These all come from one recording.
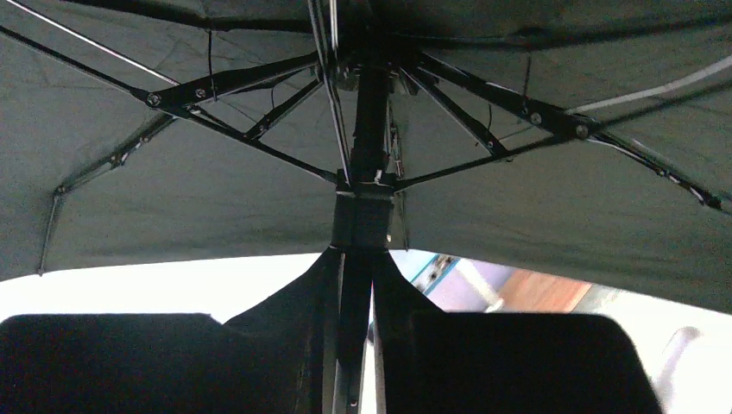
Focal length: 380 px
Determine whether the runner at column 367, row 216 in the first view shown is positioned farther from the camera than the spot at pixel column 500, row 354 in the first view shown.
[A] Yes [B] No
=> A
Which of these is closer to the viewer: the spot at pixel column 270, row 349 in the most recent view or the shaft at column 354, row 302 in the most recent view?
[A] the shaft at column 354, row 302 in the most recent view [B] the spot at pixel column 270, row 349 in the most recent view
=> B
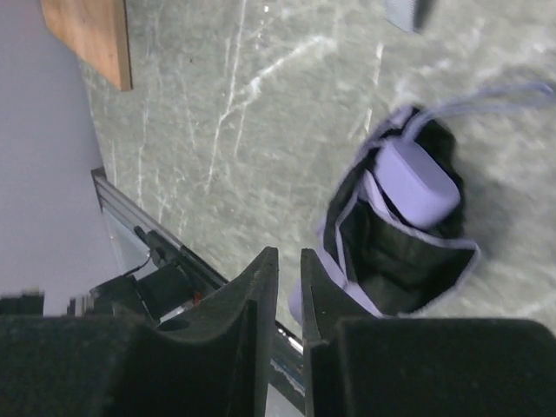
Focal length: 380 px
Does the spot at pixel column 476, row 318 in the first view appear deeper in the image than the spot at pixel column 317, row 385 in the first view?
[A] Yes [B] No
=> B
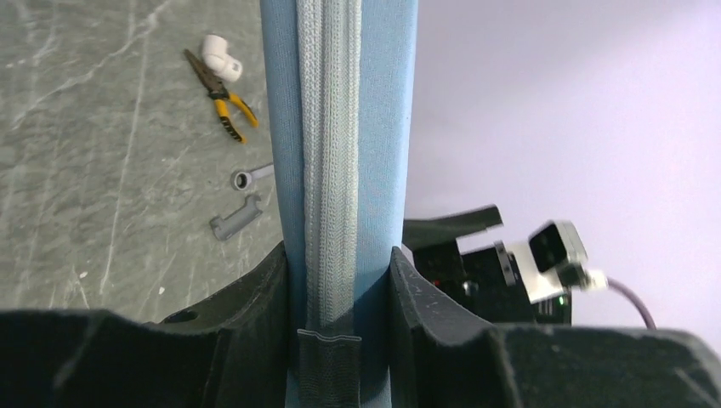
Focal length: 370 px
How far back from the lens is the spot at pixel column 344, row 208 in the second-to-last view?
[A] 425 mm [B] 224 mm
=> B
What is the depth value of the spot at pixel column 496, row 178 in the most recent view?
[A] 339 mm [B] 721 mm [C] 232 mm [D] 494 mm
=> B
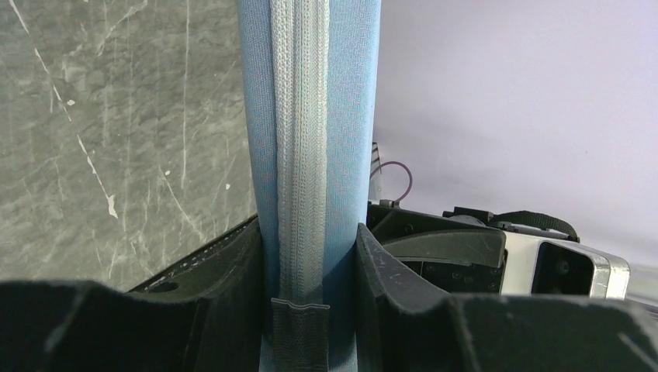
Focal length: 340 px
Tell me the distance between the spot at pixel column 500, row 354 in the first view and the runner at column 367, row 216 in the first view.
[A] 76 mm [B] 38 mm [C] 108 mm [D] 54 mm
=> C
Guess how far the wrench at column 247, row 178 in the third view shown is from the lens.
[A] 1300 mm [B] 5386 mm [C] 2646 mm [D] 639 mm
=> D
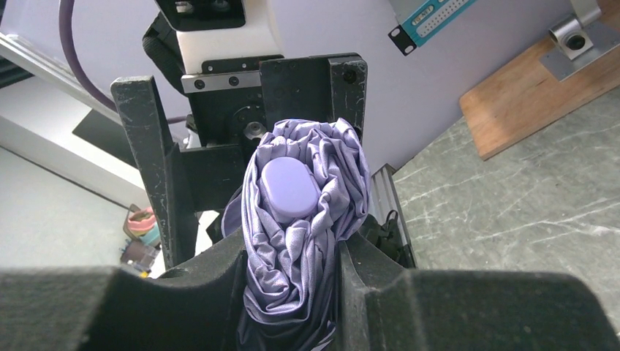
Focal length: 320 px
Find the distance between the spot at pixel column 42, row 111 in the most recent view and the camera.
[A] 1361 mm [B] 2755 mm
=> B
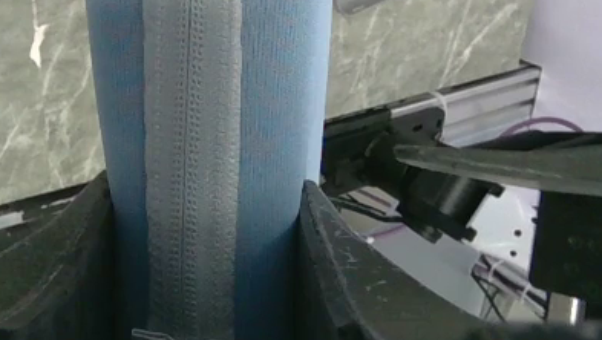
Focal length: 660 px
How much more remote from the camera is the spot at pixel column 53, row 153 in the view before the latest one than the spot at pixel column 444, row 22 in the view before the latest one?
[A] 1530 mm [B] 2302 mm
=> B
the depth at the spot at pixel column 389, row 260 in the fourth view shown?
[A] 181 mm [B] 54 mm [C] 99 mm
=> C
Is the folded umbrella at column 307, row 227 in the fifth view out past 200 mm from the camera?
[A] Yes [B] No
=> B
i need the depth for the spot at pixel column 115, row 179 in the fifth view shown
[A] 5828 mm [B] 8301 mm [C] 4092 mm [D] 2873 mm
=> D
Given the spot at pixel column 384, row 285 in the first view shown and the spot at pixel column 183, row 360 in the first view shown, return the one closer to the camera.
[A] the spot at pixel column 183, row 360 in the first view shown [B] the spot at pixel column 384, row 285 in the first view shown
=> A
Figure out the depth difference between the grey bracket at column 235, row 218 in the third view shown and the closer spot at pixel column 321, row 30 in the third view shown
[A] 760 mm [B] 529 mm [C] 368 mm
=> B
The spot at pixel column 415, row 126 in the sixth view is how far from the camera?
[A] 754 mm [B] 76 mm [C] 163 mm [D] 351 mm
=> A
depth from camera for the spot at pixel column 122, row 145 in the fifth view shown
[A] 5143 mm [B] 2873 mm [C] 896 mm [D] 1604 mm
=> C
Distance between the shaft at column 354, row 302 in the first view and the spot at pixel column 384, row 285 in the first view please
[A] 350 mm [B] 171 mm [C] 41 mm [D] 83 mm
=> C
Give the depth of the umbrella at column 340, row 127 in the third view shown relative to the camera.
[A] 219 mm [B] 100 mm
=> B
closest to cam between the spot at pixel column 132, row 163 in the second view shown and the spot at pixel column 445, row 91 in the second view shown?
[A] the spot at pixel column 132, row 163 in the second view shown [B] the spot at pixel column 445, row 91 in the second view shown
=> B
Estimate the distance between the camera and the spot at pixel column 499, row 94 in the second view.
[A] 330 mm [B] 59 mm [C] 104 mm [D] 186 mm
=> D
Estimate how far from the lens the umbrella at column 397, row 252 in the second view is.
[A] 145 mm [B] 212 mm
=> B
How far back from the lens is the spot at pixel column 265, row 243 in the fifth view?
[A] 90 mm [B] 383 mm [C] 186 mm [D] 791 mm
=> A
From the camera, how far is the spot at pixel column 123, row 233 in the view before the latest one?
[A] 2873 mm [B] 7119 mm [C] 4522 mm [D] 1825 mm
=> A
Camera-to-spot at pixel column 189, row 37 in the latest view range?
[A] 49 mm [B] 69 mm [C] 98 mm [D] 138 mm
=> C
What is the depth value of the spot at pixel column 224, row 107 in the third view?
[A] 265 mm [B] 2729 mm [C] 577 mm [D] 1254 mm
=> C
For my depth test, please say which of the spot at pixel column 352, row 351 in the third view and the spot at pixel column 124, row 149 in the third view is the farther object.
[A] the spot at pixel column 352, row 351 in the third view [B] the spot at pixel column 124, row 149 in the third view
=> B
